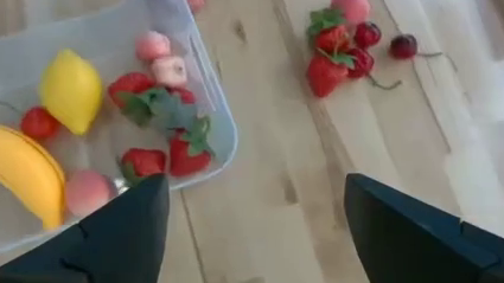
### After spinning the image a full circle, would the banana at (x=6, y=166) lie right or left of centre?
left

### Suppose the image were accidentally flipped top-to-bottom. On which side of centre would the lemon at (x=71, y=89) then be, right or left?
left

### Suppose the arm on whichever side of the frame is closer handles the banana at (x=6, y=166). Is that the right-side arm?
no

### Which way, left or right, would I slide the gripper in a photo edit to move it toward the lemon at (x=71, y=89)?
left

